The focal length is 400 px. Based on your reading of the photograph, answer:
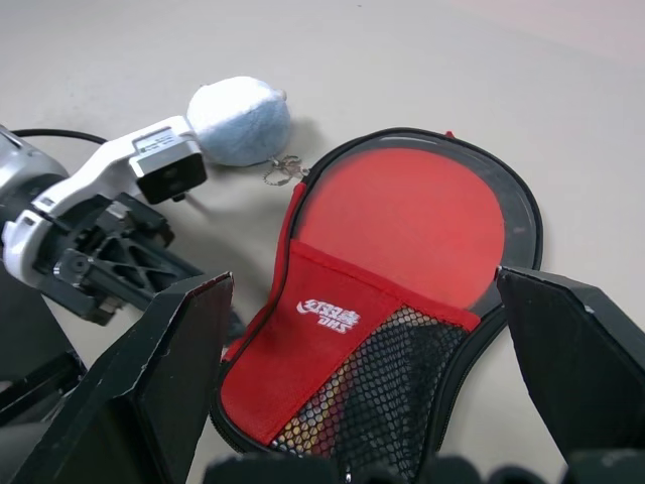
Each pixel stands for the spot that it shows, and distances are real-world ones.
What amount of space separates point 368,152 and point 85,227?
20.9 centimetres

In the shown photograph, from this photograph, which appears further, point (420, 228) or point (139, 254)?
point (420, 228)

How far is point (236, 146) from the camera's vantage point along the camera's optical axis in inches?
11.80

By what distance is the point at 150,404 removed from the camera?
0.060m

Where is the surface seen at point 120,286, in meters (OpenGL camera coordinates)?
(-0.085, -0.020, -0.170)

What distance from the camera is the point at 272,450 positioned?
0.185m

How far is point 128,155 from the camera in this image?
8.10 inches

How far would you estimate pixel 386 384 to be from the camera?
0.202 metres

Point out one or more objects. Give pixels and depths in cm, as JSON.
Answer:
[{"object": "table tennis paddle", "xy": [409, 227], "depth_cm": 27.4}]

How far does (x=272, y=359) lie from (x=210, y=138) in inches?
6.59

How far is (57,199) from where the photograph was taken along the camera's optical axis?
18.6 centimetres

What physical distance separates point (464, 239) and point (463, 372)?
9.3 cm

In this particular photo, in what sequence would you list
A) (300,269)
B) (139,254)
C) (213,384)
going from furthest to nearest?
1. (300,269)
2. (139,254)
3. (213,384)

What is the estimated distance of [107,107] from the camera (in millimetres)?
377

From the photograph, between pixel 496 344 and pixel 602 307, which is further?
pixel 496 344

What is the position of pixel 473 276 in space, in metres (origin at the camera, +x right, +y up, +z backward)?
(0.096, -0.022, -0.247)

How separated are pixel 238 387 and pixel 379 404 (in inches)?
2.86

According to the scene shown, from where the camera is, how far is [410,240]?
0.878 feet
